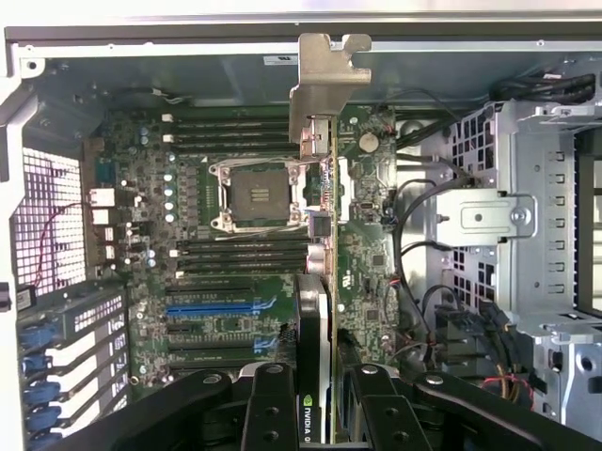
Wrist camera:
**Question:** Sweeping your eyes left to right across the picture, which one do you see second, the silver bracket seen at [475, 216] or the CPU socket?
**Answer:** the silver bracket

**Question:** If this photo were flipped top to bottom, would the CPU socket appear to the left or right of the silver bracket?
**Answer:** left

